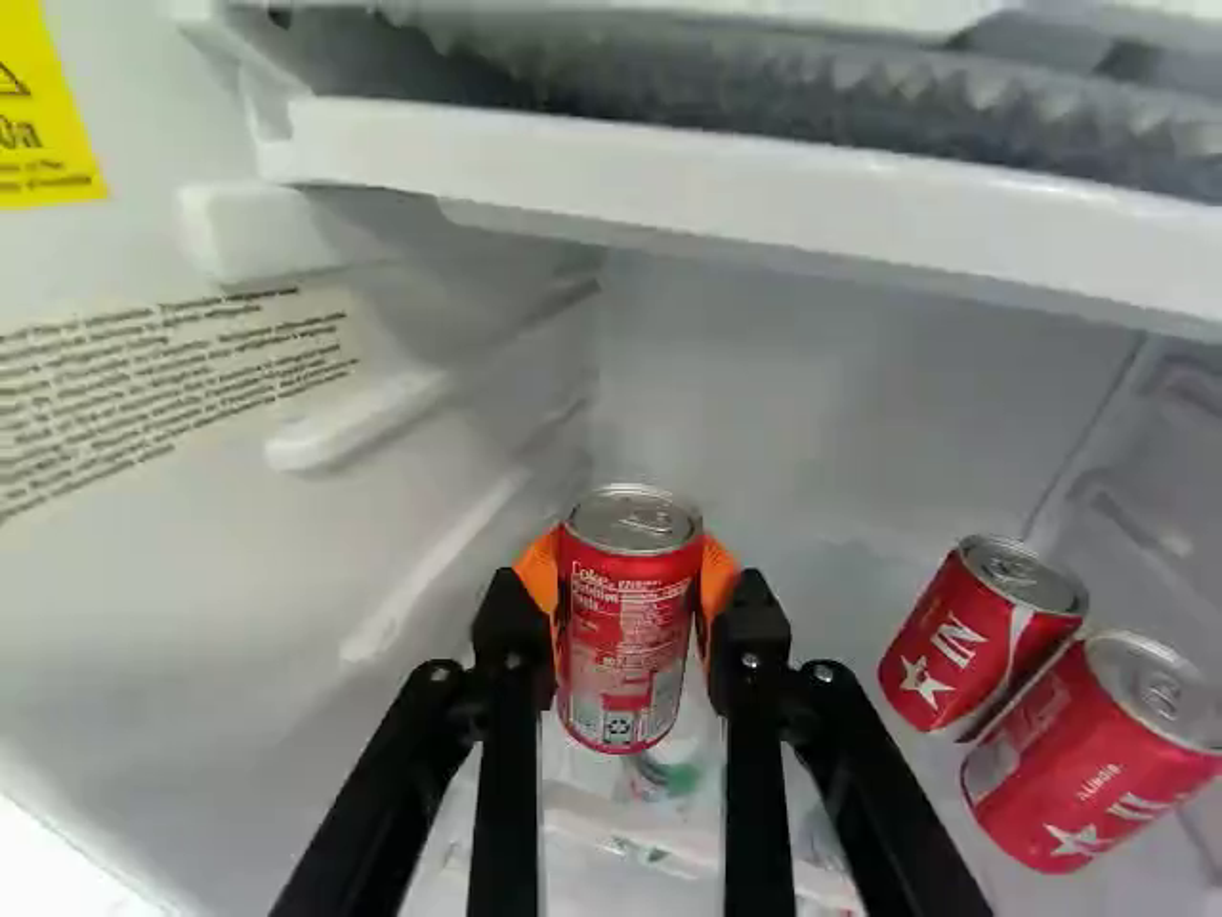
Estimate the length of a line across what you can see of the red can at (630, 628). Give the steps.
True size ≈ 11.3 cm
Endpoints: (630, 486), (630, 753)
Size in pixels = 753 - 486 = 267 px
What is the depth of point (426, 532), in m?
0.196
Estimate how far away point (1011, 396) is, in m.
0.333
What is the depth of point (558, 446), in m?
0.334
